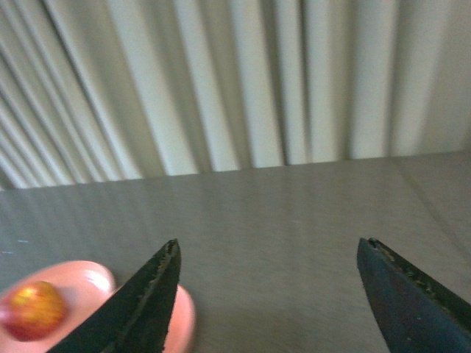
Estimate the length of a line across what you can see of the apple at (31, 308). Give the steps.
Physical size: about 7.6 cm
Edge pixels: (19, 288), (48, 335)
Size in pixels = sqrt((48 - 19)^2 + (335 - 288)^2) = 55 px
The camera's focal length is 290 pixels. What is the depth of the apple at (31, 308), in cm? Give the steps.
Depth = focal length * physical size / size in pixels = 290 * 7.6 / 55 = 40.1 cm
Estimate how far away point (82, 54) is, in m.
0.591
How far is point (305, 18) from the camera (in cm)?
53.2
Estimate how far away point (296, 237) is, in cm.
50.1
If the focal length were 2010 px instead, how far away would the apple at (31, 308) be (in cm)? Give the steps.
Depth = focal length * physical size / size in pixels = 2010 * 7.6 / 55 = 277.7 cm
